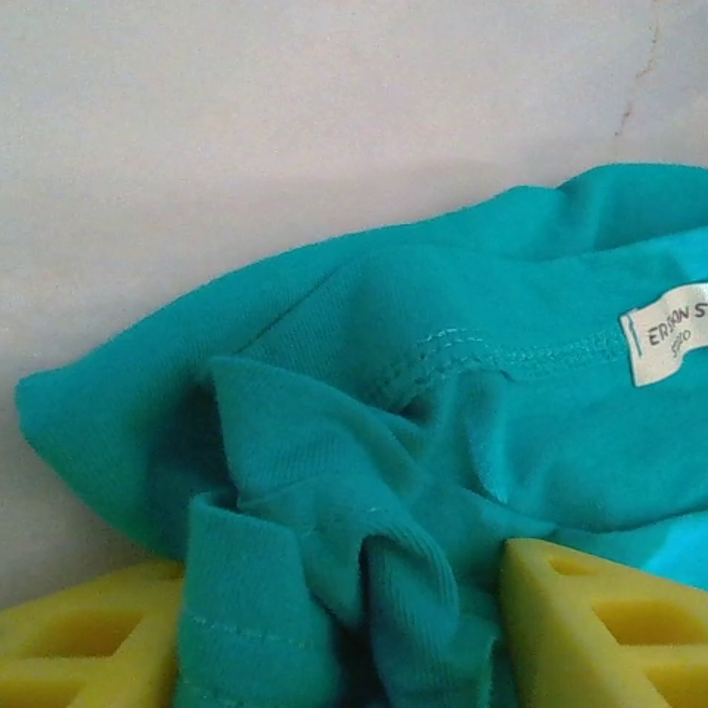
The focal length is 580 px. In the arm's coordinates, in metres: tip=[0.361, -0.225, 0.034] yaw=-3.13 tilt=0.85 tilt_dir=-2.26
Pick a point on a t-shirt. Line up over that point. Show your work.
T-shirt: at (376, 444)
Spot straight below the gripper: (371, 569)
Error right in the image ~ -0.012 m
Error up in the image ~ 0.020 m
Image right, in the arm's axes = (cos(yaw), sin(yaw)) = (cos(-3.13), sin(-3.13)) = (-1.000, -0.012)
Image up, in the arm's axes = (-sin(yaw), cos(yaw)) = (0.012, -1.000)
Move = error right * image right + error up * image up = -0.012 * (-1.000, -0.012) + 0.020 * (0.012, -1.000) = (0.012, -0.020) m
Target = tip + move = (0.361, -0.225) + (0.012, -0.020) = (0.373, -0.245) m
Distance to move = sqrt(0.012**2 + (-0.020)**2) = 0.023 m
Already lined up (within 0.02 m)? 0.023 >= 0.02, so no
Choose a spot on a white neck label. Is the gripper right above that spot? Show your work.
White neck label: at (685, 329)
Spot straight below the gripper: (371, 569)
Error right in the image ~ 0.068 m
Error up in the image ~ 0.044 m
Image right, in the arm's axes = (cos(yaw), sin(yaw)) = (cos(-3.13), sin(-3.13)) = (-1.000, -0.012)
Image up, in the arm's axes = (-sin(yaw), cos(yaw)) = (0.012, -1.000)
Move = error right * image right + error up * image up = 0.068 * (-1.000, -0.012) + 0.044 * (0.012, -1.000) = (-0.067, -0.045) m
Target = tip + move = (0.361, -0.225) + (-0.067, -0.045) = (0.294, -0.270) m
Distance to move = sqrt((-0.067)**2 + (-0.045)**2) = 0.081 m
Lined up (within 0.02 m)? 0.081 >= 0.02, so no
